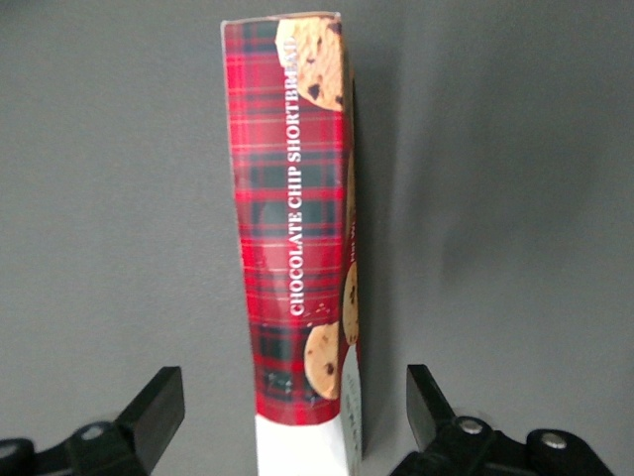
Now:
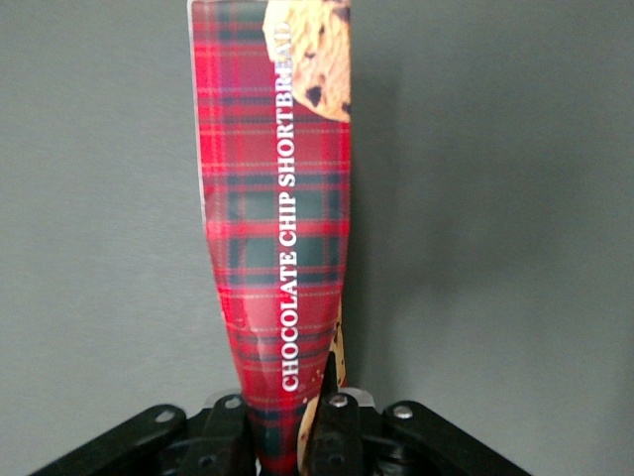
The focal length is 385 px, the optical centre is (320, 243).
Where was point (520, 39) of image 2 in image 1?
[501, 20]
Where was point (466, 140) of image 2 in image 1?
[455, 111]
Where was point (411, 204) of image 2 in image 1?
[410, 169]
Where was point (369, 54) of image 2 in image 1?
[369, 41]
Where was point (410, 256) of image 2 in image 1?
[411, 213]
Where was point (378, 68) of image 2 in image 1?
[378, 53]
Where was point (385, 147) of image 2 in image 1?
[386, 120]
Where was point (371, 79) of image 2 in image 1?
[373, 63]
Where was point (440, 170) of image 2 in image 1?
[434, 138]
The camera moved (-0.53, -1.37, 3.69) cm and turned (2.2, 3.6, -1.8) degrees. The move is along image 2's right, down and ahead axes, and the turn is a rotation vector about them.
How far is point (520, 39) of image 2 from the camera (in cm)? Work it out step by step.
Match in image 1: (501, 20)
Lens distortion: small
Without the rotation = (501, 20) rotated by (-2.2, -3.6, 1.8) degrees = (475, 50)
Shift in x = 475 - 520 = -45 px
Pixels from centre = 475 - 320 = 155 px
Depth = (focal length * move right - pixels from centre * move ahead) / shift = (385 * (-0.53) - 155 * 3.69) / (-45) = (-204.05 - 571.95) / (-45) = -776 / (-45) = 17.2 cm
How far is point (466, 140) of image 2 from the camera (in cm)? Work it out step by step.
Match in image 1: (455, 111)
Lens distortion: small
Without the rotation = (455, 111) rotated by (-2.2, -3.6, 1.8) degrees = (431, 134)
Shift in x = 431 - 466 = -35 px
Pixels from centre = 431 - 320 = 111 px
Depth = (focal length * move right - pixels from centre * move ahead) / shift = (385 * (-0.53) - 111 * 3.69) / (-35) = (-204.05 - 409.59) / (-35) = -613.64 / (-35) = 17.5 cm
